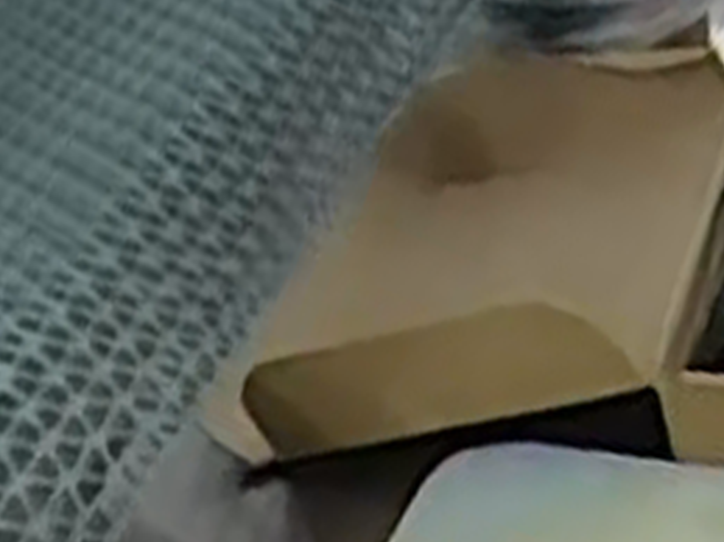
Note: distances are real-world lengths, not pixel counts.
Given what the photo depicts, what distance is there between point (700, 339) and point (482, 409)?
0.10 meters

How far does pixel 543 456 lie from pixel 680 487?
0.07 metres

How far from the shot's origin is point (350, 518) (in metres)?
1.00

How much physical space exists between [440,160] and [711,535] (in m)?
0.32

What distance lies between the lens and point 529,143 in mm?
1144

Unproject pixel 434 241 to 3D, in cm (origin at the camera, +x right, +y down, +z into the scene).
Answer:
(4.0, -1.6, 118.3)

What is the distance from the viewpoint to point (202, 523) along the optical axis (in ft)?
3.33

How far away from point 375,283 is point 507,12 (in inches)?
6.50

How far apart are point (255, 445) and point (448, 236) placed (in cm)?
21.1

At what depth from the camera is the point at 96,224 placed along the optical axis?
814 mm

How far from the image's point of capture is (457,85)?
1.14m

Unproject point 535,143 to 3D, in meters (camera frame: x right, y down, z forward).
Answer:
(0.093, -0.068, 1.141)

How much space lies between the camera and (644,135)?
43.73 inches

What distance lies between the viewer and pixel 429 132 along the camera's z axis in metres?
1.16

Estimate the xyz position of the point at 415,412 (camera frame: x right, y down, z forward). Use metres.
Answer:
(0.024, 0.064, 0.974)

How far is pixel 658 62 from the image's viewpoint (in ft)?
3.61

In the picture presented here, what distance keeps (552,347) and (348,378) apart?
3.91 inches

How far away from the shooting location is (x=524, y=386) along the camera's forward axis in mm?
945
